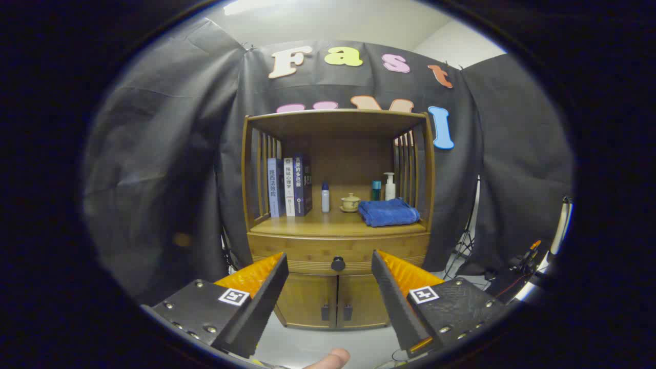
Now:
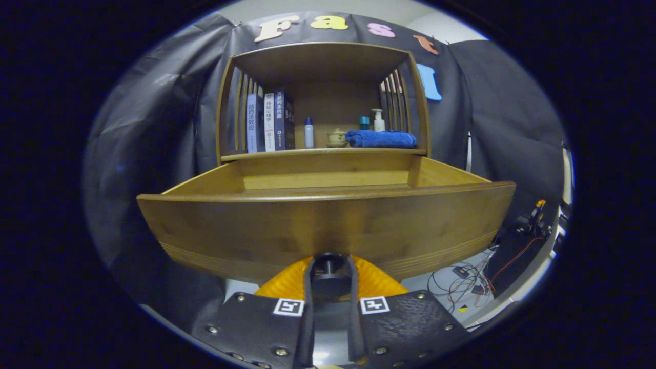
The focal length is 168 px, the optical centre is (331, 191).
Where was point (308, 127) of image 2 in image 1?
[325, 192]
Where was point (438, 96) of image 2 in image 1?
[450, 144]
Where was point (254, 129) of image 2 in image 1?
[276, 195]
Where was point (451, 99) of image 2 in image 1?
[462, 144]
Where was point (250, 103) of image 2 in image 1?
[270, 168]
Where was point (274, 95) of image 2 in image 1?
[293, 161]
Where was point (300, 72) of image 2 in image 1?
[316, 133]
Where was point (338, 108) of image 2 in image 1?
[353, 167]
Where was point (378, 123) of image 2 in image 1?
[389, 188]
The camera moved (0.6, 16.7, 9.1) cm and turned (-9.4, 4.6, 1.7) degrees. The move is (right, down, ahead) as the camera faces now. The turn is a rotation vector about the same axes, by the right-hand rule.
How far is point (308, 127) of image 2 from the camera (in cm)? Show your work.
In image 1: (325, 192)
Lens distortion: too large to triangulate
Estimated depth ≈ 58.4 cm
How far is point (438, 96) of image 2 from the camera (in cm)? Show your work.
In image 1: (450, 144)
Lens distortion: too large to triangulate
Estimated depth ≈ 66.7 cm
